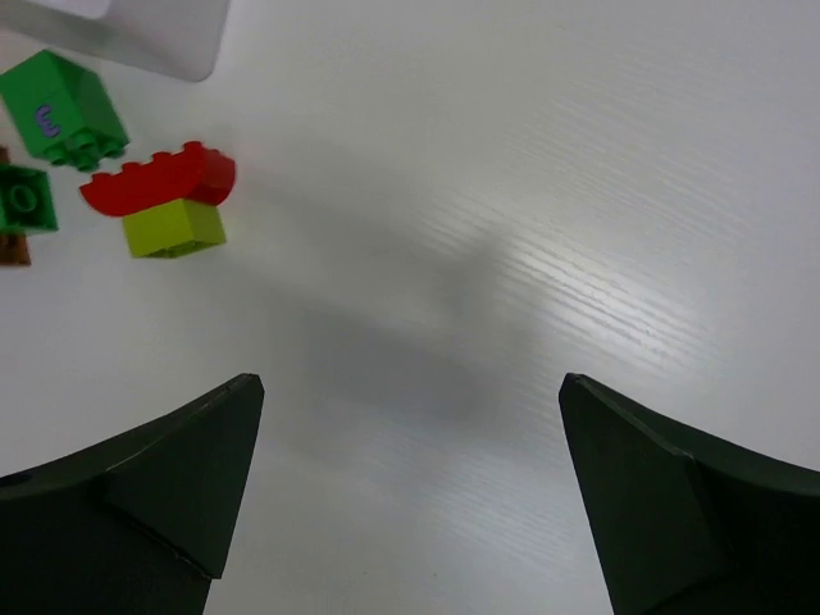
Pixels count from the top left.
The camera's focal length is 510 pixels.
**Question:** Hit the small green lego at pixel <27, 208> sideways toward the farthest side edge of the frame. Which way is that, right or left?
**Answer:** right

**Question:** Hand placement for shoving the green block at pixel <181, 227> toward the gripper: left or right side of it, from the camera's view?
**Answer:** left

**Question:** If the green block at pixel <181, 227> were slid straight toward the small green lego at pixel <27, 208>, would it move right or left across the image?
**Answer:** left

